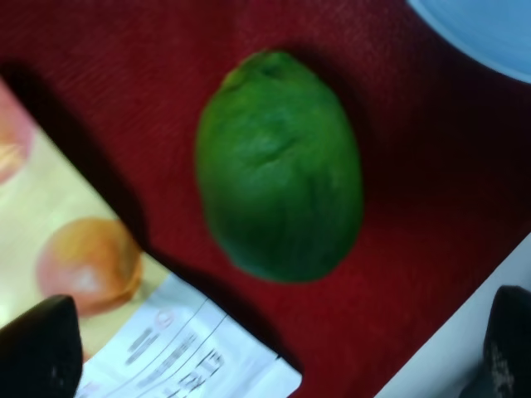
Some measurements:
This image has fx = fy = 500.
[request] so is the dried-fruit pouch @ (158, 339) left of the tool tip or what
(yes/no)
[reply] Yes
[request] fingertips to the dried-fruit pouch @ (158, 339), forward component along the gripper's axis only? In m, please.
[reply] That'd be 0.066 m.
